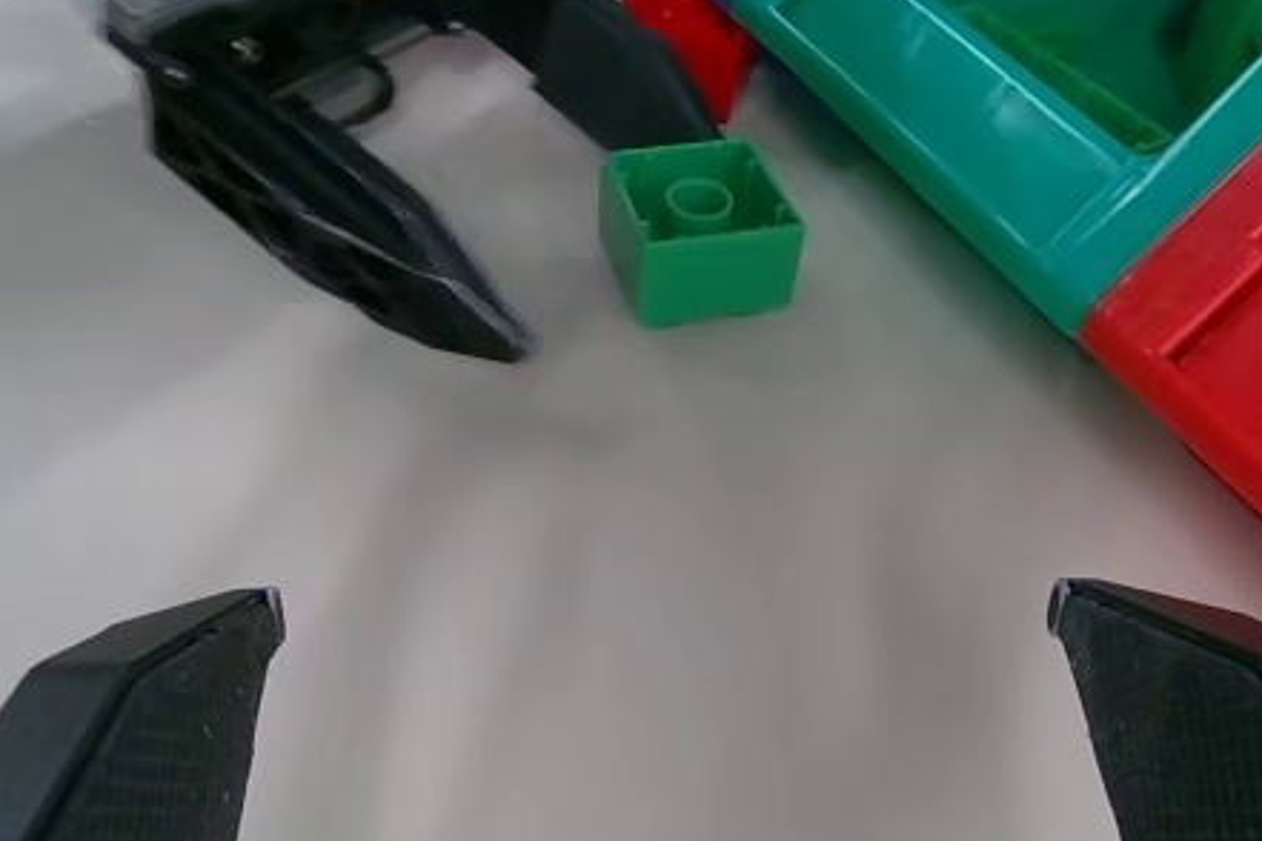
Query: gripper aperture needed for the green block at <702, 233>?
A: 21 mm B: 38 mm
Result: B
